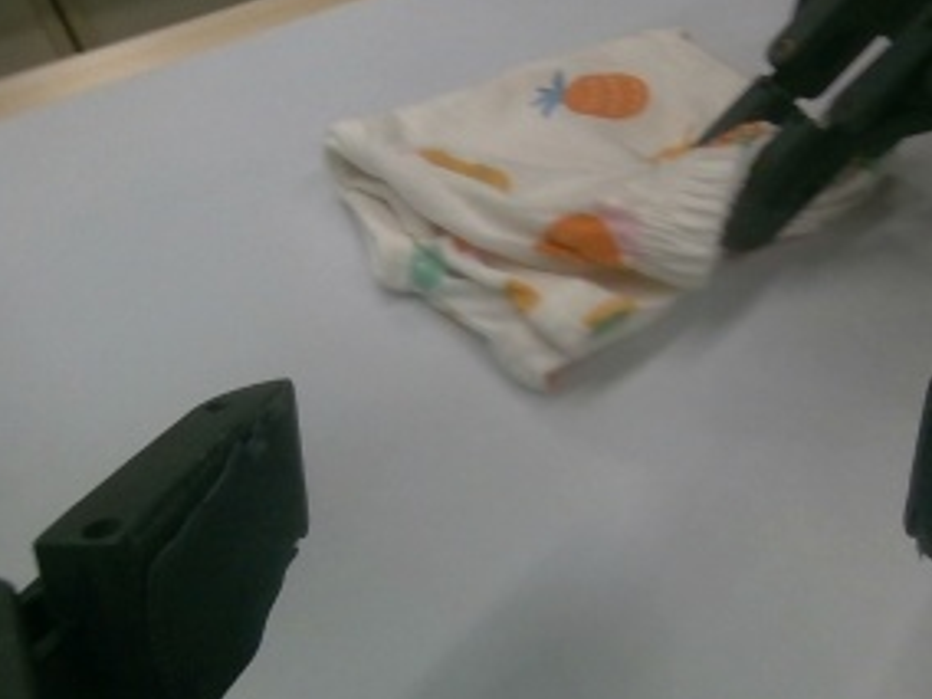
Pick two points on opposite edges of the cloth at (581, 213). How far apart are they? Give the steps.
Real size ≈ 11.1 cm
Endpoints: (377, 276), (750, 162)
Apparent size = √((750 - 377)² + (276 - 162)²) = 390 px
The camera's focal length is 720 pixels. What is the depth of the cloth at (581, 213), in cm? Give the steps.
Depth = focal length · real size / apparent size = 720 · 11.1 / 390 = 20.5 cm
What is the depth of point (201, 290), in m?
0.22
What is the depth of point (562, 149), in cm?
24.5
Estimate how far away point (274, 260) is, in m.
0.23
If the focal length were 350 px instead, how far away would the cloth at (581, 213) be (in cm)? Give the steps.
Depth = focal length · real size / apparent size = 350 · 11.1 / 390 = 10.0 cm
